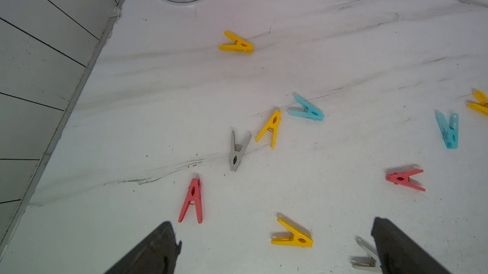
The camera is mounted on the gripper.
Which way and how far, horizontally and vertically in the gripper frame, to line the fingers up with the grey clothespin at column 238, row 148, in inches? The alignment correction needed for the grey clothespin at column 238, row 148 in the gripper's frame is 1.7 in left and 3.7 in down.
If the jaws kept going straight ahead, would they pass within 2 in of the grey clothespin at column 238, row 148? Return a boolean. false
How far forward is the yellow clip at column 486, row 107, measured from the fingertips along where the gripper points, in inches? The remaining forward travel before the fingers are even with the yellow clip at column 486, row 107 is 9.7 in.
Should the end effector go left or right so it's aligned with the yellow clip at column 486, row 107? For alignment with the yellow clip at column 486, row 107, the direction of travel is right.
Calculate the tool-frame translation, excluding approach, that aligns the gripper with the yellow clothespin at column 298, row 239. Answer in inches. The sideways and vertical offset from the gripper's axis to the yellow clothespin at column 298, row 239 is 1.7 in right and 7.3 in down.
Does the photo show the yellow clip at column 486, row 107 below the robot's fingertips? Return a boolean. False.
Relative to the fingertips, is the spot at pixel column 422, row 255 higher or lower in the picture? The spot at pixel column 422, row 255 is lower in the picture.
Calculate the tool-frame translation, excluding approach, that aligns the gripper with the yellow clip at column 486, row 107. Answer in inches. To center the yellow clip at column 486, row 107 on the tool axis, the gripper moves 14.6 in right and 2.3 in down.
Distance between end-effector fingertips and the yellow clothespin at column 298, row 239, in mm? Measured at the fingertips, my distance to the yellow clothespin at column 298, row 239 is 222 mm.
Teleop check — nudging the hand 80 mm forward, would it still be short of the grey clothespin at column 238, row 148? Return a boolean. true
